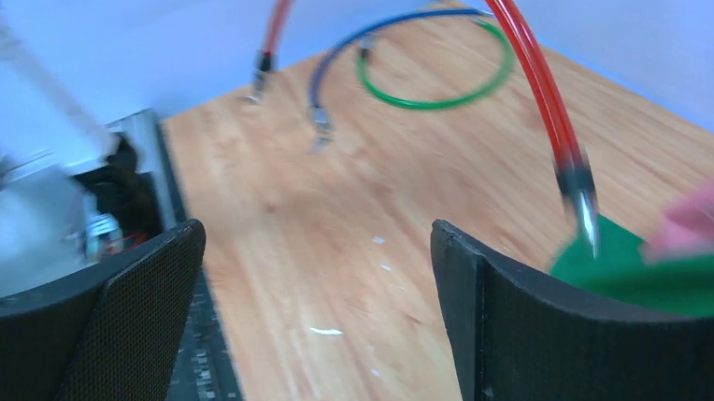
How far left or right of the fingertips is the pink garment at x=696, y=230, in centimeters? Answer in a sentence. To be in line with the pink garment at x=696, y=230, the fingertips should slide 31.8 centimeters right.
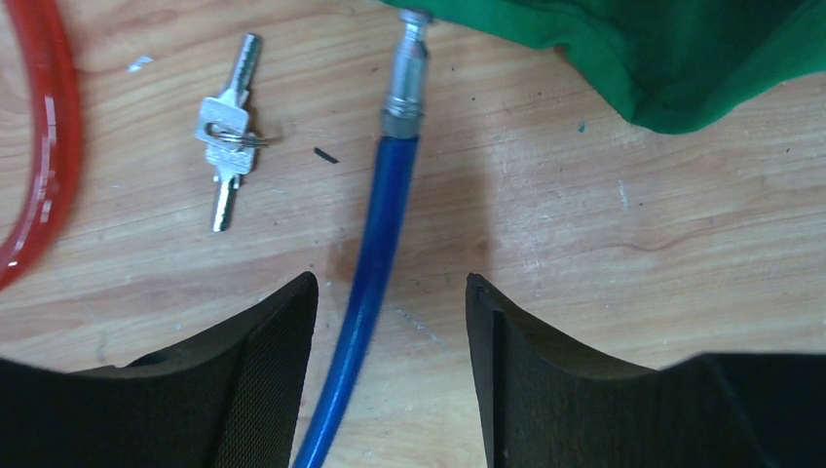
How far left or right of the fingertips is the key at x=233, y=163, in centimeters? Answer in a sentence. To be in line with the key at x=233, y=163, the fingertips should slide 5.9 centimeters left.
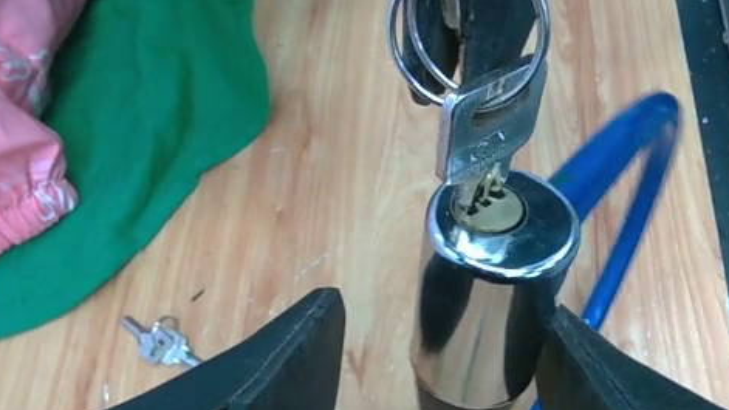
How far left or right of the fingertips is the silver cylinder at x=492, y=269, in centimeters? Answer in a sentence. To be in line with the silver cylinder at x=492, y=269, the fingertips should slide 1.0 centimeters right.
